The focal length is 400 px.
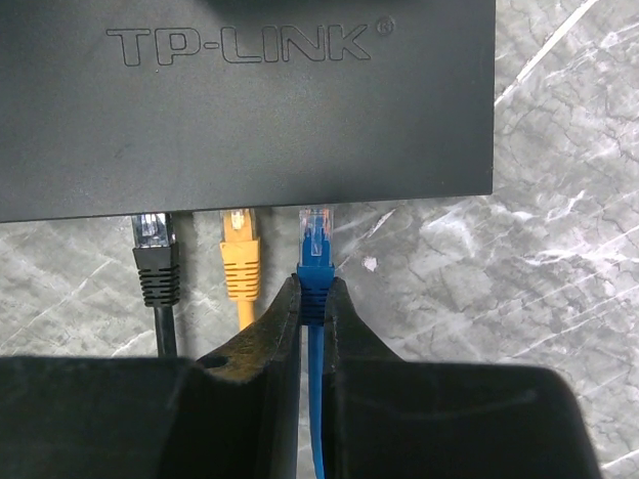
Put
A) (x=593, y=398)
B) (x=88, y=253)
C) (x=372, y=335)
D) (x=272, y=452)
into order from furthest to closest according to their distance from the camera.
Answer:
(x=593, y=398) > (x=88, y=253) > (x=372, y=335) > (x=272, y=452)

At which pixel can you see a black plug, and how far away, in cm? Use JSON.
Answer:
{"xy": [156, 261], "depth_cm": 13.9}

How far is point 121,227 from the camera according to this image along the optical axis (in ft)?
0.498

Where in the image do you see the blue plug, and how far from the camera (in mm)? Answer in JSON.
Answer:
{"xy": [316, 241], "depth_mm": 141}

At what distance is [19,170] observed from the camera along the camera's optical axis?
122 mm

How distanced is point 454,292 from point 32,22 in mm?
168

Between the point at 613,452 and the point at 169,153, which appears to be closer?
the point at 169,153

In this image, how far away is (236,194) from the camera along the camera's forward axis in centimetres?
12.8

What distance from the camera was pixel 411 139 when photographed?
0.128 m

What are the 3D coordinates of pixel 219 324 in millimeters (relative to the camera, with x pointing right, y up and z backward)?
(-40, -34, -161)

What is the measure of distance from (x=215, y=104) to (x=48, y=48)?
49mm

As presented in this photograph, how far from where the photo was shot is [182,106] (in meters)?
0.122

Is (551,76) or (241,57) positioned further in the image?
(551,76)

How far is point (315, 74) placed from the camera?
123 mm

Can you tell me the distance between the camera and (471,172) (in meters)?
0.132

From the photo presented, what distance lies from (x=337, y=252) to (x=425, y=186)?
0.045 m

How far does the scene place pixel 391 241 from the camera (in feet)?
0.526

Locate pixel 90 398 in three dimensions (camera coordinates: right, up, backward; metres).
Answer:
(-0.018, -0.013, -0.033)

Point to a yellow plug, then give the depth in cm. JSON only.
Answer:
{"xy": [240, 261], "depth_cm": 14.1}

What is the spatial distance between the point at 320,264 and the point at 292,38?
0.238 ft
